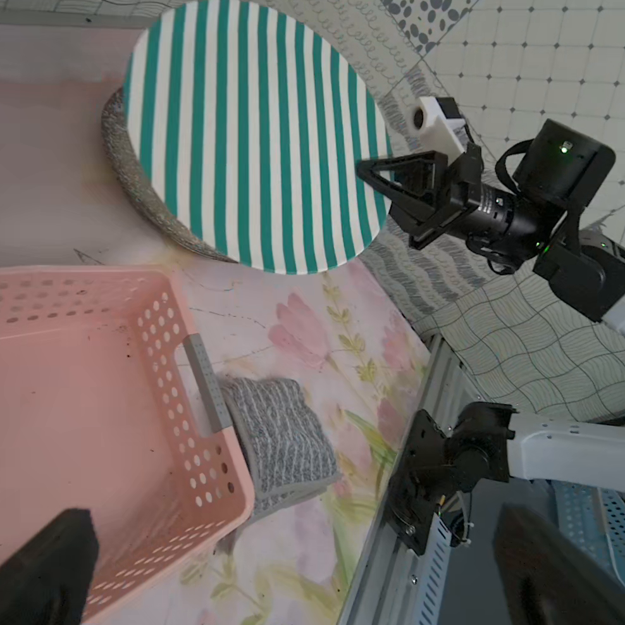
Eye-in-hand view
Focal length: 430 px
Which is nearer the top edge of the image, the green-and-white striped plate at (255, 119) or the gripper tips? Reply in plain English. The green-and-white striped plate at (255, 119) is closer to the top edge than the gripper tips.
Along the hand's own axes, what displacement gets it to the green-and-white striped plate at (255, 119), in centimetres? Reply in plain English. The TCP reaches the green-and-white striped plate at (255, 119) after a tool-frame translation of 3.5 centimetres left, 4.4 centimetres up and 33.5 centimetres forward.
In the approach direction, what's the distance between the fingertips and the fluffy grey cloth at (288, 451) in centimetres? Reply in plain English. Ignoring sideways offset, the fluffy grey cloth at (288, 451) is ahead of the fingertips along the approach axis by 25.5 centimetres.
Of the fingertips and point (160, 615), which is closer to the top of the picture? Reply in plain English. The fingertips are nearer the top of the picture than point (160, 615).
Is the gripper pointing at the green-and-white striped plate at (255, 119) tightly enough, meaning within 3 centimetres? no
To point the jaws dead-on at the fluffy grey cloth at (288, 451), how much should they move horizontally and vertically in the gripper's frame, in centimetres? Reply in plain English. To line the gripper up with the fluffy grey cloth at (288, 451) in its own frame, it should move 0.7 centimetres left and 24.4 centimetres down.
